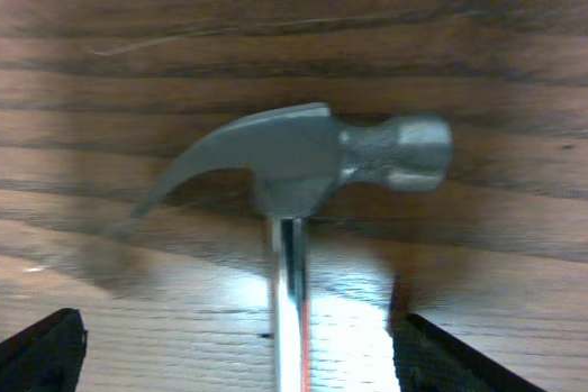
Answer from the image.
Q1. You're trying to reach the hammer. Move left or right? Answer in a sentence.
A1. From the hand's current position, the hammer is to the right.

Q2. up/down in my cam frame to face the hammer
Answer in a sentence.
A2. To be aimed dead at the hammer, I should move in my camera view up.

